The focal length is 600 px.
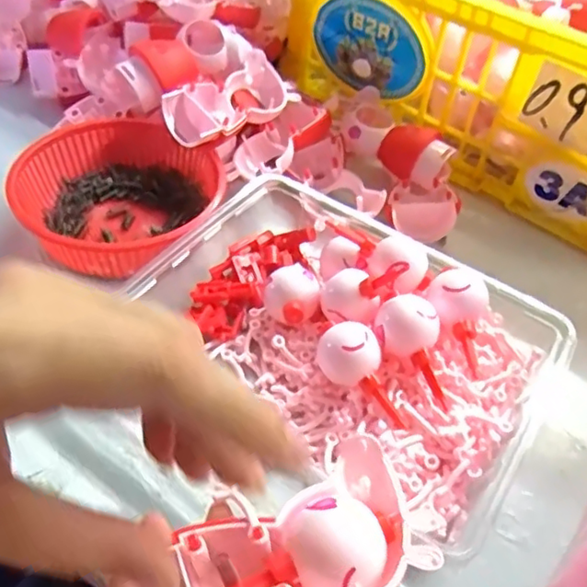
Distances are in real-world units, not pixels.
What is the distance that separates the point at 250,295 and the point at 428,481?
5.98 inches

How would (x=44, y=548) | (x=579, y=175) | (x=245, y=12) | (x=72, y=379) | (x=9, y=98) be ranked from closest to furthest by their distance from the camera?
(x=72, y=379) → (x=44, y=548) → (x=579, y=175) → (x=245, y=12) → (x=9, y=98)

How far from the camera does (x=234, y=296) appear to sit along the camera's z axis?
37.1 cm

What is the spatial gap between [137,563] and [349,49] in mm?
447

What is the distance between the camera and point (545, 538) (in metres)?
0.309

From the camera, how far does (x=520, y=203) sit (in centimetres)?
47.0

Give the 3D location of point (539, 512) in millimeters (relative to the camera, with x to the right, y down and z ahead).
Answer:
(131, 117, 319)

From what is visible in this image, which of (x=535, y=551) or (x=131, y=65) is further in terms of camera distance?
(x=131, y=65)

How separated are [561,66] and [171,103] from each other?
0.270 m

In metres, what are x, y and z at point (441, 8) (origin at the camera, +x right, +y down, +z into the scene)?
(0.107, -0.206, 0.431)

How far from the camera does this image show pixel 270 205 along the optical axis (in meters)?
0.421

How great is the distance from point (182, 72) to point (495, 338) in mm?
303

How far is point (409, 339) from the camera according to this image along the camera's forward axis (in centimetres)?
31.9

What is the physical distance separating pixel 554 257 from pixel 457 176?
0.101 m

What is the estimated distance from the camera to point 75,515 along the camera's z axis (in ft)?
0.522

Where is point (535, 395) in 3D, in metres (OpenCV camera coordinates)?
(0.144, 0.061, 0.357)

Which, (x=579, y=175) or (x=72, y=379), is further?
(x=579, y=175)

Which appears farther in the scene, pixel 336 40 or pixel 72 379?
pixel 336 40

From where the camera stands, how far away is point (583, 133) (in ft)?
1.361

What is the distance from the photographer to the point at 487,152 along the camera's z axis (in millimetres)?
480

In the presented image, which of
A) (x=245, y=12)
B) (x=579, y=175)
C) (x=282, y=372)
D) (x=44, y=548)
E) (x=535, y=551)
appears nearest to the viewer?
(x=44, y=548)

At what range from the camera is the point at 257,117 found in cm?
44.8

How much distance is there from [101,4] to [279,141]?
0.211m
